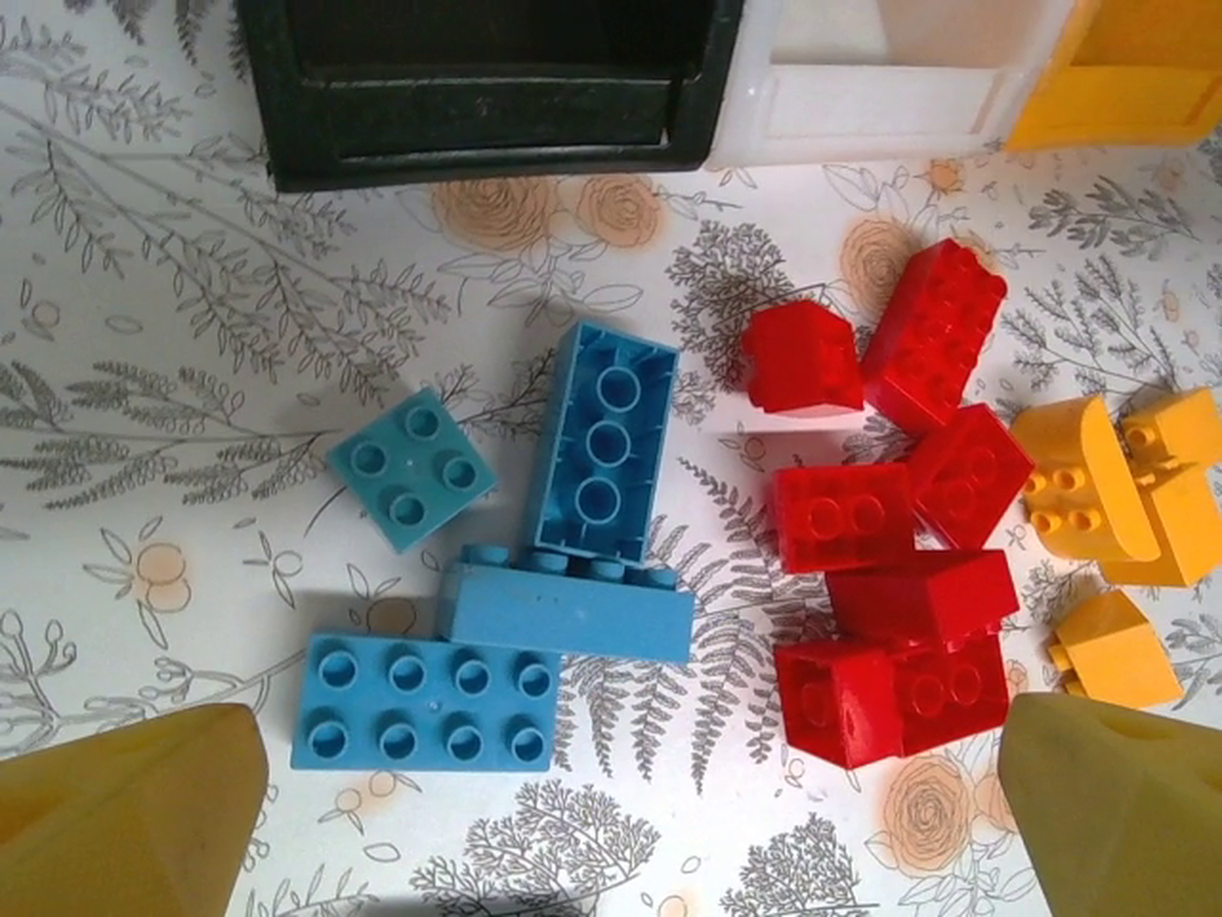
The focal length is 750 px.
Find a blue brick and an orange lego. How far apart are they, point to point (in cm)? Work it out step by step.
Blue brick: pixel (413, 467), depth ≈ 19.0 cm
Orange lego: pixel (1079, 495), depth ≈ 26.6 cm
Gap across the image ≈ 21.9 cm
Depth gap = 26.6 − 19.0 = 7.6 cm
Straight-line distance = √(gap across the image² + depth gap²) = √(21.9² + 7.6²) = 23.2 cm
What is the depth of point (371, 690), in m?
0.18
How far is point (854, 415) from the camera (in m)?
0.27
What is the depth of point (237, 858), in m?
0.09
